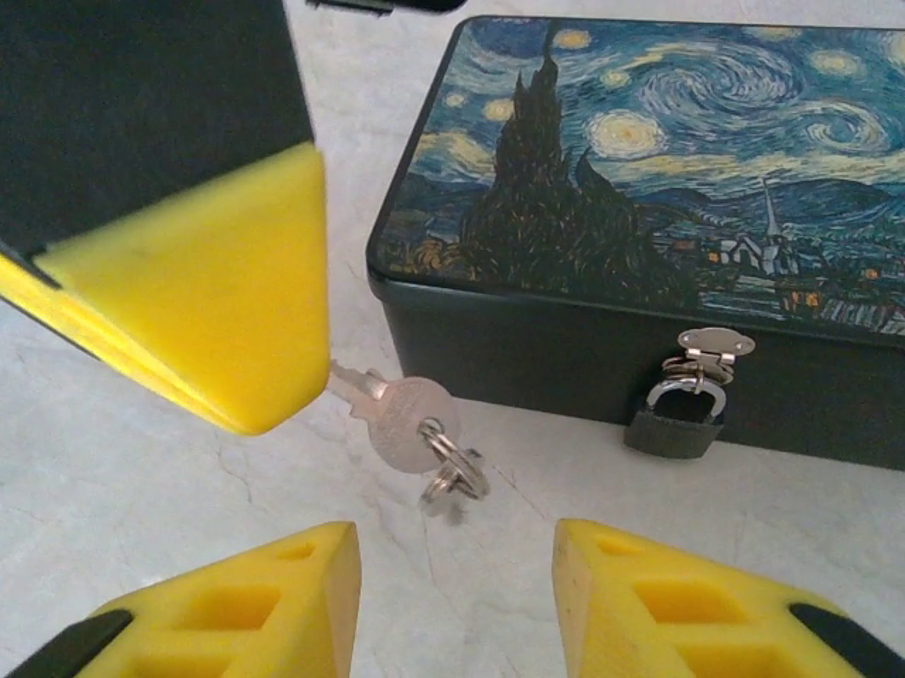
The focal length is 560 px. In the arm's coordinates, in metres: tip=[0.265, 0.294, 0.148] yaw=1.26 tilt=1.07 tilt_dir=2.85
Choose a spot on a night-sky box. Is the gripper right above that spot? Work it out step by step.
Night-sky box: at (637, 170)
Going straight down, the gripper lands at: (471, 645)
Gap right in the image ≈ 0.070 m
Gap up in the image ≈ 0.149 m
Image right, in the arm's axes = (cos(yaw), sin(yaw)) = (cos(1.26), sin(1.26)) = (0.306, 0.952)
Image up, in the arm's axes = (-sin(yaw), cos(yaw)) = (-0.952, 0.306)
Move = gap right × image right + gap up × image up = 0.070 × (0.306, 0.952) + 0.149 × (-0.952, 0.306) = (-0.120, 0.112) m
Goal = tip + move = (0.265, 0.294) + (-0.120, 0.112) = (0.145, 0.406) m
Length of the move = √((-0.120)² + 0.112²) = 0.164 m
Lined up (within 0.02 m)? 0.164 ≥ 0.02, so no
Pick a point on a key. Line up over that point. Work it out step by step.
Key: at (407, 418)
Going straight down, the gripper lands at: (471, 645)
Gap right in the image ≈ -0.007 m
Gap up in the image ≈ 0.020 m
Image right, in the arm's axes = (cos(yaw), sin(yaw)) = (cos(1.26), sin(1.26)) = (0.306, 0.952)
Image up, in the arm's axes = (-sin(yaw), cos(yaw)) = (-0.952, 0.306)
Move = gap right × image right + gap up × image up = -0.007 × (0.306, 0.952) + 0.020 × (-0.952, 0.306) = (-0.021, -0.001) m
Goal = tip + move = (0.265, 0.294) + (-0.021, -0.001) = (0.244, 0.293) m
Length of the move = √((-0.021)² + (-0.001)²) = 0.021 m
Lined up already (within 0.02 m)? 0.021 ≥ 0.02, so no
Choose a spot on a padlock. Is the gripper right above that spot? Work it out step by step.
Padlock: at (679, 413)
Going straight down, the gripper lands at: (471, 645)
Gap right in the image ≈ 0.081 m
Gap up in the image ≈ 0.071 m
Image right, in the arm's axes = (cos(yaw), sin(yaw)) = (cos(1.26), sin(1.26)) = (0.306, 0.952)
Image up, in the arm's axes = (-sin(yaw), cos(yaw)) = (-0.952, 0.306)
Move = gap right × image right + gap up × image up = 0.081 × (0.306, 0.952) + 0.071 × (-0.952, 0.306) = (-0.043, 0.099) m
Goal = tip + move = (0.265, 0.294) + (-0.043, 0.099) = (0.222, 0.393) m
Length of the move = √((-0.043)² + 0.099²) = 0.108 m
Lined up (within 0.02 m)? 0.108 ≥ 0.02, so no
